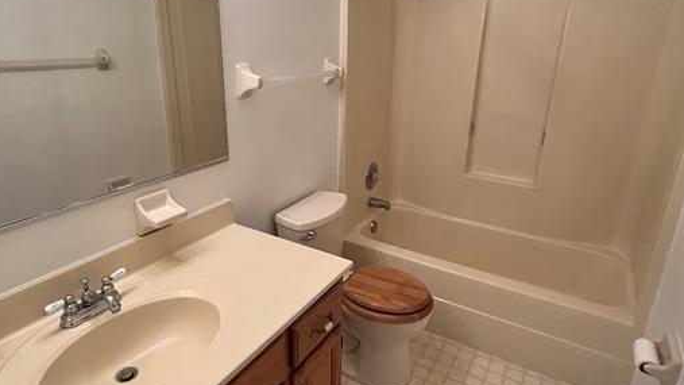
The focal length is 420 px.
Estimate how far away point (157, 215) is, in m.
1.190
